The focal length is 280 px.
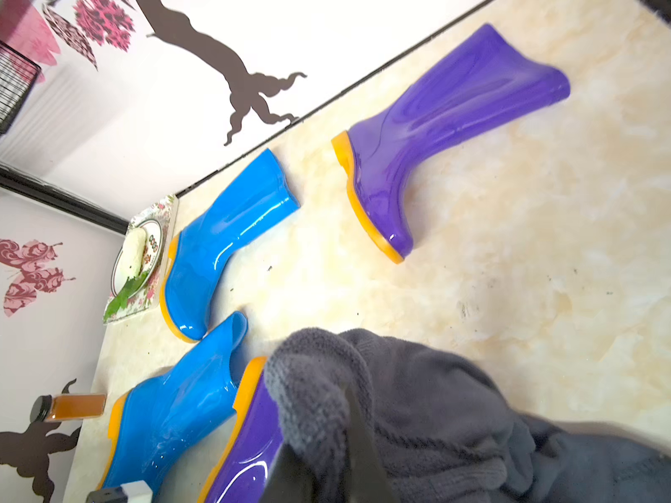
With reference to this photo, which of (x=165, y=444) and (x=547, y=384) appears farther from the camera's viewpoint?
(x=165, y=444)

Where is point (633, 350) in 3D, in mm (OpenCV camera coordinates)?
(251, 78, 247)

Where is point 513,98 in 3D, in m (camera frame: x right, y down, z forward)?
(0.216, -0.174, 0.342)

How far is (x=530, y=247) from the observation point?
0.31 meters

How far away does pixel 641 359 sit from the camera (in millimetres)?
243

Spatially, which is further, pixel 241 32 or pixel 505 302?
pixel 241 32

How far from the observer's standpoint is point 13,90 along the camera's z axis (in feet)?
1.61

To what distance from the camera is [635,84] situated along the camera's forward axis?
311 mm

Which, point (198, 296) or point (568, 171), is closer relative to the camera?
point (568, 171)

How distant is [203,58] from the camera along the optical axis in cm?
53.0

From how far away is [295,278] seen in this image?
1.493 ft

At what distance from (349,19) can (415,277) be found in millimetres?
460

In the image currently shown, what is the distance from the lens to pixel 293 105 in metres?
0.63

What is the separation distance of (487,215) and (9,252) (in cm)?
99.2

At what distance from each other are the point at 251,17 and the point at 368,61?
23.3cm

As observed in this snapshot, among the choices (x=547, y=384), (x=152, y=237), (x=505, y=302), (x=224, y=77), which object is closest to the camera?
(x=547, y=384)

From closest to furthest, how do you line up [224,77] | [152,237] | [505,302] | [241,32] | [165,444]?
[505,302]
[165,444]
[241,32]
[224,77]
[152,237]

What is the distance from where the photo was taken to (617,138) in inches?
11.92

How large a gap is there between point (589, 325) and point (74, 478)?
0.89 m

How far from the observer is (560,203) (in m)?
0.31

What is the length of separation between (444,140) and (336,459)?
375 millimetres

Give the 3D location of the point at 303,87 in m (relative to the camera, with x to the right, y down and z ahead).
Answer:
(-0.070, -0.335, 0.601)

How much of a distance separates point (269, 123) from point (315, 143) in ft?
0.61
